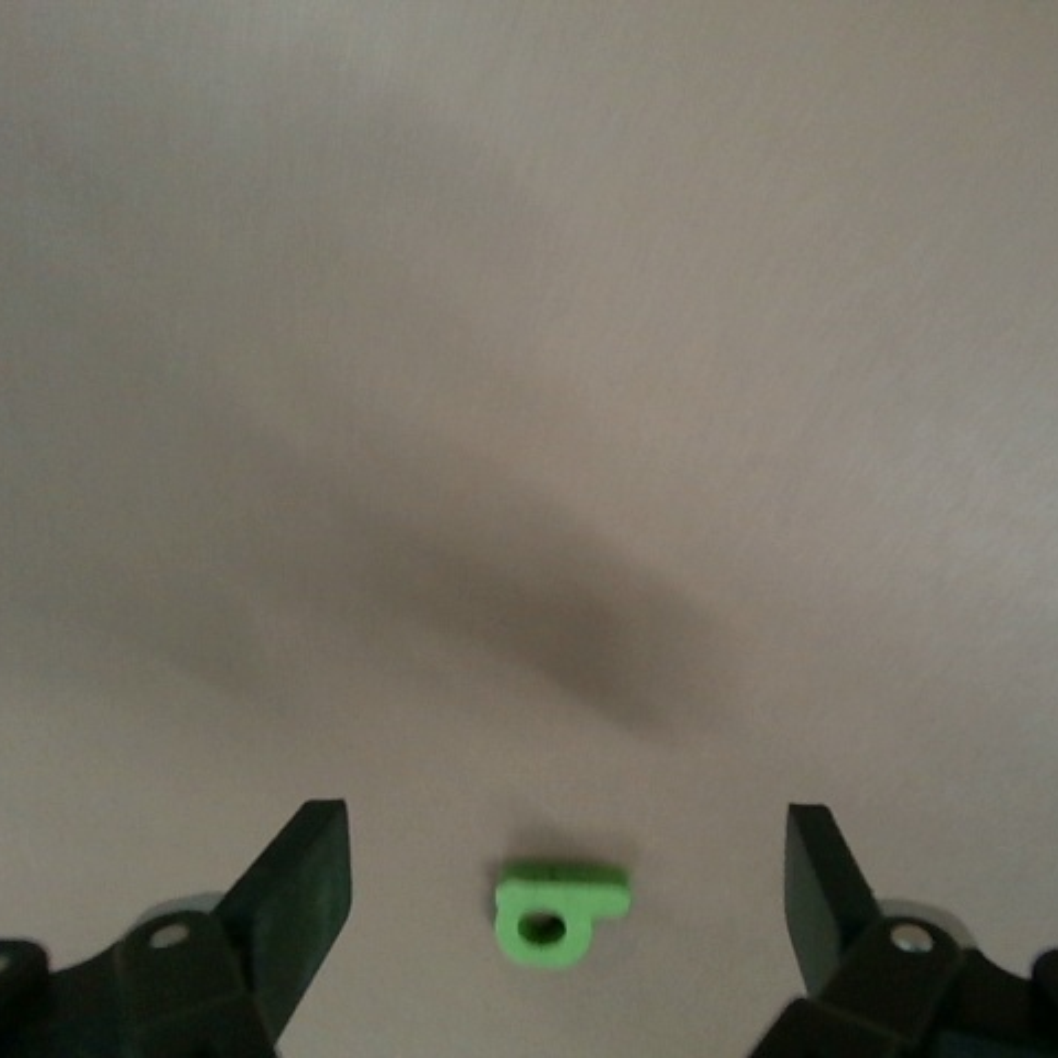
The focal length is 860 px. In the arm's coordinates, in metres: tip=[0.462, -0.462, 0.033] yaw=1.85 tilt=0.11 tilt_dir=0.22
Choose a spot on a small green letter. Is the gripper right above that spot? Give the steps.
Small green letter: pixel (554, 911)
Going straight down, the gripper lands at: (578, 762)
Error right in the image ≈ -0.006 m
Error up in the image ≈ -0.036 m
Image right, in the arm's axes = (cos(yaw), sin(yaw)) = (cos(1.85), sin(1.85)) = (-0.276, 0.961)
Image up, in the arm's axes = (-sin(yaw), cos(yaw)) = (-0.961, -0.276)
Move = error right * image right + error up * image up = -0.006 * (-0.276, 0.961) + (-0.036) * (-0.961, -0.276) = (0.036, 0.004) m
New position = tip + move = (0.462, -0.462) + (0.036, 0.004) = (0.498, -0.458) m
Length of the move = sqrt(0.036^2 + 0.004^2) = 0.036 m
Lined up (within 0.02 m)? 0.036 >= 0.02, so no
